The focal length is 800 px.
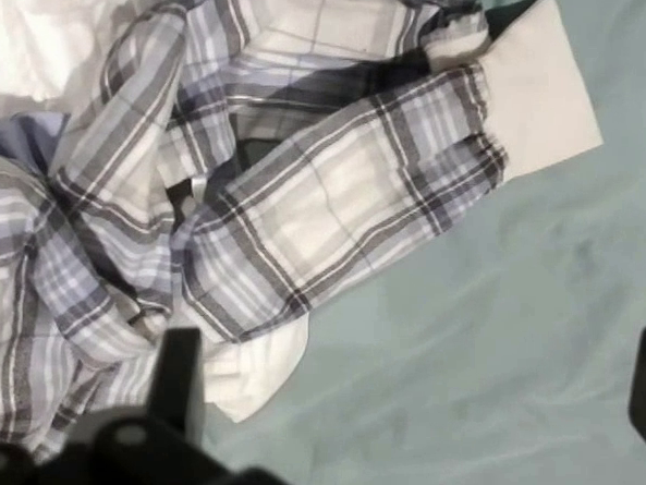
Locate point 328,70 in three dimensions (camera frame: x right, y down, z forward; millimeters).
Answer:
(3, -101, 476)

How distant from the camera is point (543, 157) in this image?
0.522 metres

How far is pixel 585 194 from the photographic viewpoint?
545 millimetres

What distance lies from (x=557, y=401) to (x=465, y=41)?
11.98 inches

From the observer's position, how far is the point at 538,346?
1.969ft

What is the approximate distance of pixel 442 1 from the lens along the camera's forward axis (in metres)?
0.464

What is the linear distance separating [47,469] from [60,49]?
1.131 feet

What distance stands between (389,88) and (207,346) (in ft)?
0.648

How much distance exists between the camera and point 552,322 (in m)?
0.592

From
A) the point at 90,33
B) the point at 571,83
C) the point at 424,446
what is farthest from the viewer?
the point at 424,446

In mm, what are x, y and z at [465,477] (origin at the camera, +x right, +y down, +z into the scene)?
(116, 193, 654)

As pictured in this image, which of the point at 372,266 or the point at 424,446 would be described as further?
the point at 424,446

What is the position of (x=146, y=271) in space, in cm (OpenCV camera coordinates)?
(-10.5, 1.7, 46.7)

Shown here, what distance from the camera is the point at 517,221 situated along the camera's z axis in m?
0.549

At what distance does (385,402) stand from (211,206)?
23.3 cm

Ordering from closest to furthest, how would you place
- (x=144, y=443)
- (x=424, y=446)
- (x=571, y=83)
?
(x=144, y=443)
(x=571, y=83)
(x=424, y=446)

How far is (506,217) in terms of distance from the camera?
0.546 meters

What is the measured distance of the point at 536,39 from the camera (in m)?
0.476

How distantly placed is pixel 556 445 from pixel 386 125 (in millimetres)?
336

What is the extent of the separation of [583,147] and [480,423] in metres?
0.231

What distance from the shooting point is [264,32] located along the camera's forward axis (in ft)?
1.485

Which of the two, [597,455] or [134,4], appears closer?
[134,4]

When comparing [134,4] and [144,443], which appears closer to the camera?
[144,443]
